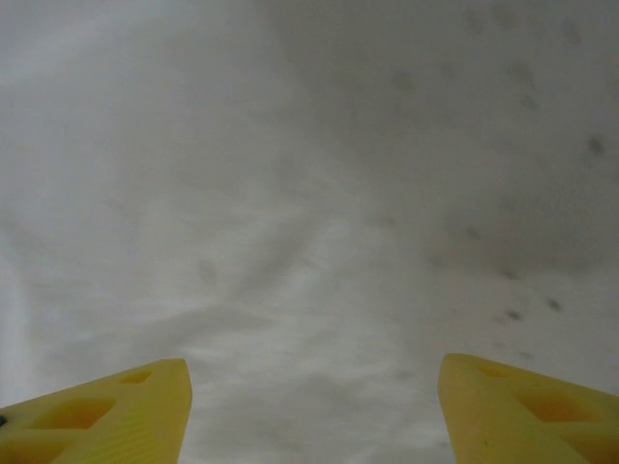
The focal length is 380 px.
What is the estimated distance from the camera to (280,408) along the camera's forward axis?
0.543ft

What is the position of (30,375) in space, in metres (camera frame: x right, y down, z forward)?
(-0.160, 0.082, 0.213)

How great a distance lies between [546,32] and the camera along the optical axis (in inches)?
3.25

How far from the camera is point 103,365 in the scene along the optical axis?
0.188 meters

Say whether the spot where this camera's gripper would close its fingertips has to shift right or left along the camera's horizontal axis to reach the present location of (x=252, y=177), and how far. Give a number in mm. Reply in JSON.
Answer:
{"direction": "left", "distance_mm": 19}

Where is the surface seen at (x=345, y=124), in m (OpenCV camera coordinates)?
(0.010, -0.030, 0.103)

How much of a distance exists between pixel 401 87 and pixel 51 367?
22.5cm

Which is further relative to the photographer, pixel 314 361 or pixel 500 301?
pixel 314 361

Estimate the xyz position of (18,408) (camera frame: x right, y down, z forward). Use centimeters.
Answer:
(-5.3, 3.2, 6.8)

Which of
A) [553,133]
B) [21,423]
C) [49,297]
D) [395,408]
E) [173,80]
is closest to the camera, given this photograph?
[21,423]

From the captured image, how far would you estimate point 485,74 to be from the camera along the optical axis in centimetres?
8.9

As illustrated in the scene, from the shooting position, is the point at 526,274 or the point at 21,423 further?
the point at 526,274

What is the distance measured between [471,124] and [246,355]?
119 mm

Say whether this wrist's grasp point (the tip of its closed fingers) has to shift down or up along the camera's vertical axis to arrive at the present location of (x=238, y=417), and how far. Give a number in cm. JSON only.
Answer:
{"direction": "down", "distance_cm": 5.2}

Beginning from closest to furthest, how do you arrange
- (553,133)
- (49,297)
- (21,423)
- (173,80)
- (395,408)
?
(21,423) < (553,133) < (173,80) < (395,408) < (49,297)

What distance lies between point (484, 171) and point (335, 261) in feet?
0.169

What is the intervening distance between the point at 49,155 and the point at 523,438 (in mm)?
162

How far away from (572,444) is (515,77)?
0.076m

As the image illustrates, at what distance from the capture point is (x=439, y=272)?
11.5cm

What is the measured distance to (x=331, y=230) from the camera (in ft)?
0.389

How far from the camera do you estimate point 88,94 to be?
4.74 inches

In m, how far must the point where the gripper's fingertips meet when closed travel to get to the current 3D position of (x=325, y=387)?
0.064

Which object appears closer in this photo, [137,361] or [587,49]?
[587,49]

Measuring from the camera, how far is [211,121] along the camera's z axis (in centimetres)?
11.3

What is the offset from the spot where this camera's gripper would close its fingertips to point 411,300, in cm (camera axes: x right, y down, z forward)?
(3.2, -1.3, 2.9)

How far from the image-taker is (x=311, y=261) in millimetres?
126

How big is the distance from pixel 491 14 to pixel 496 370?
0.079m
